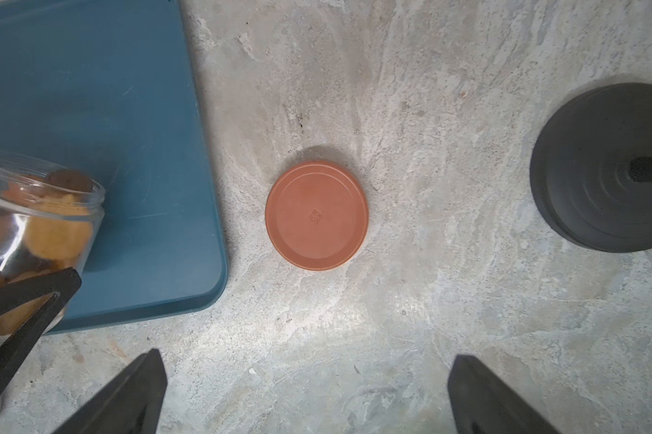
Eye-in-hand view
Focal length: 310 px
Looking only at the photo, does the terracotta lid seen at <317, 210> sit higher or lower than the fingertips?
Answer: higher
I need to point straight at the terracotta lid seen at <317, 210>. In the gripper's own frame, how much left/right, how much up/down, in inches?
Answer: right: 0.3 and down: 1.4
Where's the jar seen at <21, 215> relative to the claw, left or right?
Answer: left
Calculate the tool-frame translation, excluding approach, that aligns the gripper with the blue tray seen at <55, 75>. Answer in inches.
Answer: left: 8.8 and up: 1.9
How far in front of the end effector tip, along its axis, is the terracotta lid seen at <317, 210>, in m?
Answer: 0.152
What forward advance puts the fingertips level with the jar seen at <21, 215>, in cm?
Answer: 11.0
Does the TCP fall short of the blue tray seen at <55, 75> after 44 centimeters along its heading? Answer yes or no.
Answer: no
